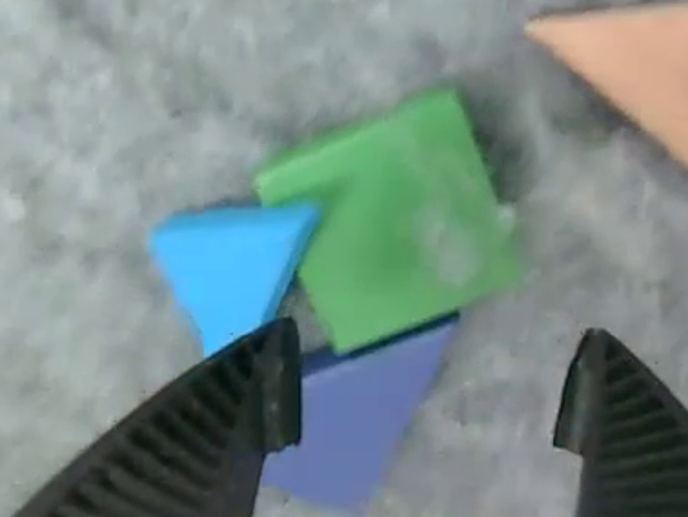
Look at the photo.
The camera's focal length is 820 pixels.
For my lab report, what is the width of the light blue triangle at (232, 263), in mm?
20 millimeters

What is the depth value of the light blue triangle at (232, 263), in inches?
5.4 inches

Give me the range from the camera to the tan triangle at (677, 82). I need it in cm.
12.8 centimeters

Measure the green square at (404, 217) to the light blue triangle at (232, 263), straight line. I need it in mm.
30 millimeters

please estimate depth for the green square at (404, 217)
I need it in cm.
13.8 centimeters

